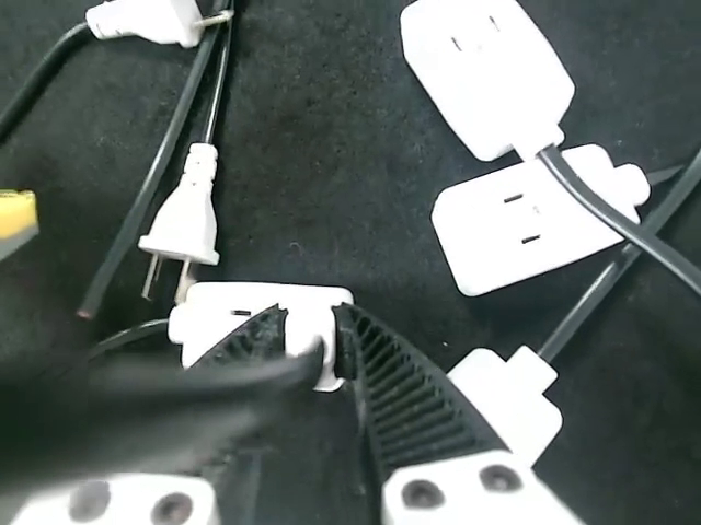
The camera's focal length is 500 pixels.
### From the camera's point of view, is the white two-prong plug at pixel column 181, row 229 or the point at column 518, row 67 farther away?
the white two-prong plug at pixel column 181, row 229

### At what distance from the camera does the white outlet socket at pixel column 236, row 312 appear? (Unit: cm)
about 14.8 cm

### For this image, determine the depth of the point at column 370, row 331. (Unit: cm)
about 12.4 cm

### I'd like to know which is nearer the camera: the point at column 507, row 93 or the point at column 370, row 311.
the point at column 507, row 93

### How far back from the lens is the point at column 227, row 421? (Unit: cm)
about 9.2 cm

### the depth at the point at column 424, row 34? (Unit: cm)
about 13.9 cm

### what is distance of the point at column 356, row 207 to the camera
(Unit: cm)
about 16.0 cm

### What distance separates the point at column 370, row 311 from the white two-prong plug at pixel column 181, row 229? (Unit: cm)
about 6.4 cm

